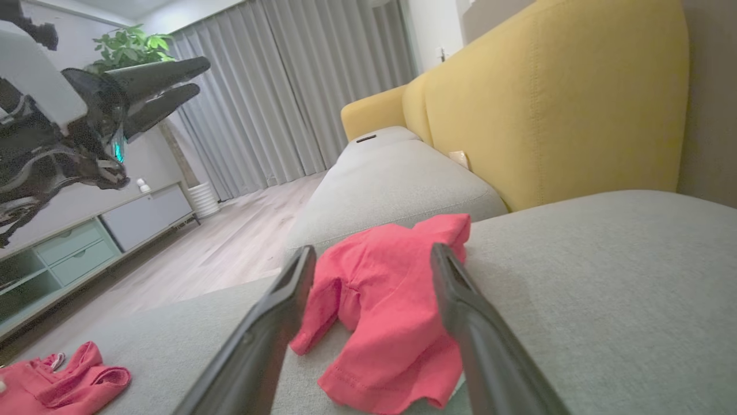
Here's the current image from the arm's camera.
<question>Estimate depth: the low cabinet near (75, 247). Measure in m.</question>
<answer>1.789 m</answer>
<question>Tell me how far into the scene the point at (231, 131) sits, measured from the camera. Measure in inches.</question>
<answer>145.9 in</answer>
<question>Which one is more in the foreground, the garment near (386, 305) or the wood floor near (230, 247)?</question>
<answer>The garment</answer>
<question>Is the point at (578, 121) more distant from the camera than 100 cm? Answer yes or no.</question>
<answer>No</answer>
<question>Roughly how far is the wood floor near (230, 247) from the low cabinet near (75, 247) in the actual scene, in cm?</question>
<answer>98.5 cm</answer>
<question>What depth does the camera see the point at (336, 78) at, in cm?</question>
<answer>346.6 cm</answer>
